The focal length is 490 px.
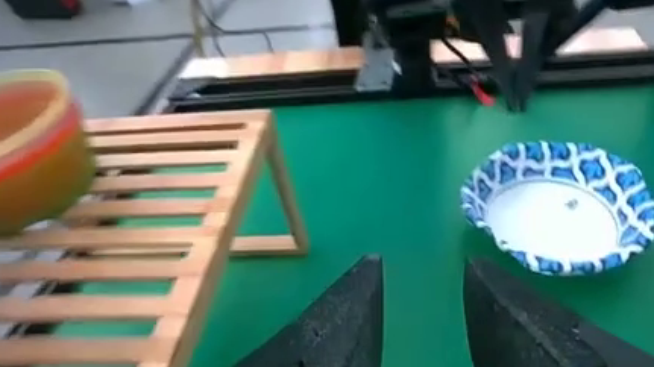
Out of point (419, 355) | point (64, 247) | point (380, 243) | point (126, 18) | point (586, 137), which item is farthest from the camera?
point (126, 18)

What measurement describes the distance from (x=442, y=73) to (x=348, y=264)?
35.5 centimetres

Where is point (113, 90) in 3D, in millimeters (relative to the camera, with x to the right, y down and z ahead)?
(-1108, -488, 2703)

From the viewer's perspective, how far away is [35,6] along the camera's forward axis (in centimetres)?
362.8

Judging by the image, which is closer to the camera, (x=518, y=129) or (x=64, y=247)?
(x=64, y=247)

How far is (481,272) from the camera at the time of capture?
92mm

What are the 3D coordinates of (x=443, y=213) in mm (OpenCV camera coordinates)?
(129, 32, 527)

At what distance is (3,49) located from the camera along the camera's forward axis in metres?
3.317

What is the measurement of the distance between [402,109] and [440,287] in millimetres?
306

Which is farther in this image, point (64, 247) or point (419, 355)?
point (419, 355)

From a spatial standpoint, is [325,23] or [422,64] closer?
[422,64]

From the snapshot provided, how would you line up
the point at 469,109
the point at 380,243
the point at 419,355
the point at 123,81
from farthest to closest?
the point at 123,81 > the point at 469,109 > the point at 380,243 > the point at 419,355

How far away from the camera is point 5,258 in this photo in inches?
13.24

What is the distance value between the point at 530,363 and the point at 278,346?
3.6 cm

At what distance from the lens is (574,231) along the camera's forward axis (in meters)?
0.471

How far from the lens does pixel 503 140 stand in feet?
1.968

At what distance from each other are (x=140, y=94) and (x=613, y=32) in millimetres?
2348

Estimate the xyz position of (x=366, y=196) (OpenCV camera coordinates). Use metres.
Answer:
(0.047, 0.015, 0.568)

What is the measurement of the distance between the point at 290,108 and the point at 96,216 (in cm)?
42.3

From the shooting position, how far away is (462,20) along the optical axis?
30.9 cm

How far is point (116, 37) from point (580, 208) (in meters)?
3.295

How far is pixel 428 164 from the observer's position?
0.591 metres

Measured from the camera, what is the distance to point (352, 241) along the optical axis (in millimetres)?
519
